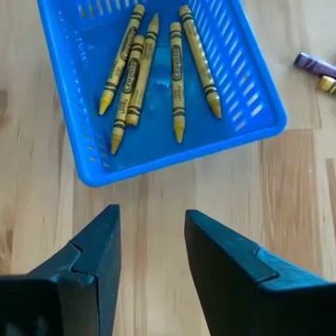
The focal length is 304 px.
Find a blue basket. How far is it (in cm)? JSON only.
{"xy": [153, 93], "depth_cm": 22.4}
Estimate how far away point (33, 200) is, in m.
0.222
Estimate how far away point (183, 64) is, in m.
0.226
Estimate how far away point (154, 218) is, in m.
0.210
